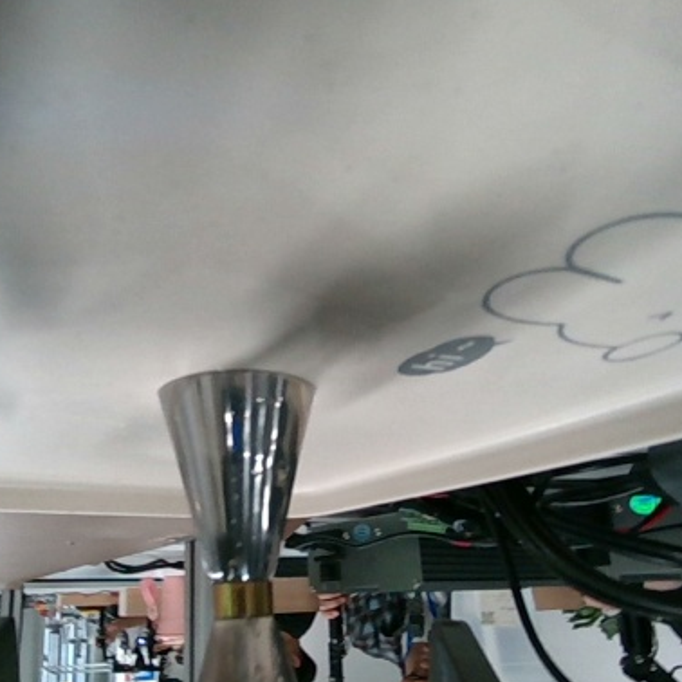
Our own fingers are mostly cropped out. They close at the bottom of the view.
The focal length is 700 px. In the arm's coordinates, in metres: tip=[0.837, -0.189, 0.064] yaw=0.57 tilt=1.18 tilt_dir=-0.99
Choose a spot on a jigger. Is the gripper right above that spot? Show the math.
Jigger: pixel (240, 569)
Going straight down, the gripper lands at: (222, 635)
Error right in the picture: about 0.004 m
Error up in the picture: about 0.002 m
Picture right, in the arm's axes = (cos(yaw), sin(yaw)) = (cos(0.57), sin(0.57)) = (0.842, 0.540)
Picture up, in the arm's axes = (-sin(yaw), cos(yaw)) = (-0.540, 0.842)
Move = error right * picture right + error up * picture up = 0.004 * (0.842, 0.540) + 0.002 * (-0.540, 0.842) = (0.002, 0.004) m
Goal = tip + move = (0.837, -0.189) + (0.002, 0.004) = (0.839, -0.185) m
Distance to move = sqrt(0.002^2 + 0.004^2) = 0.004 m
Lined up (within 0.02 m)? 0.004 < 0.02, so yes
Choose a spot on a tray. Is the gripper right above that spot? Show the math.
Tray: pixel (44, 226)
Going straight down, the gripper lands at: (222, 635)
Error right in the picture: about -0.019 m
Error up in the picture: about 0.086 m
Picture right, in the arm's axes = (cos(yaw), sin(yaw)) = (cos(0.57), sin(0.57)) = (0.842, 0.540)
Picture up, in the arm's axes = (-sin(yaw), cos(yaw)) = (-0.540, 0.842)
Move = error right * picture right + error up * picture up = -0.019 * (0.842, 0.540) + 0.086 * (-0.540, 0.842) = (-0.062, 0.062) m
Goal = tip + move = (0.837, -0.189) + (-0.062, 0.062) = (0.775, -0.127) m
Distance to move = sqrt((-0.062)^2 + 0.062^2) = 0.088 m
Lined up (within 0.02 m)? 0.088 >= 0.02, so no
